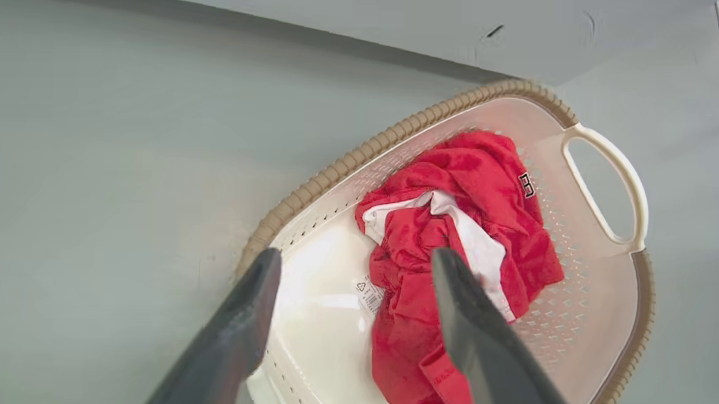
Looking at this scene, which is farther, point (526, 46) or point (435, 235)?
point (526, 46)

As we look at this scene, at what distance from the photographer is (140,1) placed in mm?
367

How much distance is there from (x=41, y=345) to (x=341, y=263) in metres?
0.243

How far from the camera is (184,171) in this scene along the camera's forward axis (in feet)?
1.145

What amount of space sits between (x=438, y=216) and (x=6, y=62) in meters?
0.374

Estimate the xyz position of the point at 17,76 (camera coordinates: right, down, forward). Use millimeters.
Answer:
(-279, -103, 311)

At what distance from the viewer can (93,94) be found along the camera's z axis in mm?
333

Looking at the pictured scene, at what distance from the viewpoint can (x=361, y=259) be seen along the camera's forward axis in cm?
35.2

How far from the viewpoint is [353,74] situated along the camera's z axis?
441 mm

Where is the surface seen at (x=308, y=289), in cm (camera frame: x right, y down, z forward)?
(-4.5, 7.8, 33.5)

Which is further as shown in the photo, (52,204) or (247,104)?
(247,104)

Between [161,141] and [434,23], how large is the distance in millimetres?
266

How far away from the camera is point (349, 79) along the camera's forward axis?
43.8 centimetres

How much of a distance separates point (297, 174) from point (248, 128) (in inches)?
2.56

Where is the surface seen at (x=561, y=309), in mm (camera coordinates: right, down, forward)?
(181, 96, 332)

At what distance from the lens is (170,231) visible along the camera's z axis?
0.329m

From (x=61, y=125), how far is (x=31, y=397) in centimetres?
21.6

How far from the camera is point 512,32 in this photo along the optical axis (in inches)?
14.65

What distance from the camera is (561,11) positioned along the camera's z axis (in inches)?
13.53

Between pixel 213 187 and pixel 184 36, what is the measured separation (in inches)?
5.86

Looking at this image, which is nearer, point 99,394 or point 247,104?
point 99,394
